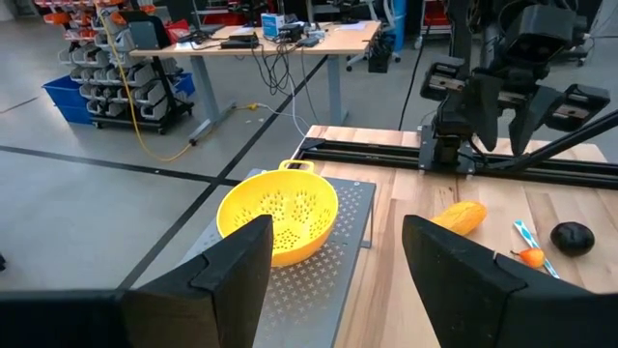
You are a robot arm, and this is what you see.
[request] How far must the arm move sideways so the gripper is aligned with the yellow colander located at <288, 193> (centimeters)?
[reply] 4.5 cm left
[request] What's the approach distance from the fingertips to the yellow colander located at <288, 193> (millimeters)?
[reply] 323 mm
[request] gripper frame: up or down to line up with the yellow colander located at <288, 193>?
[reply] down
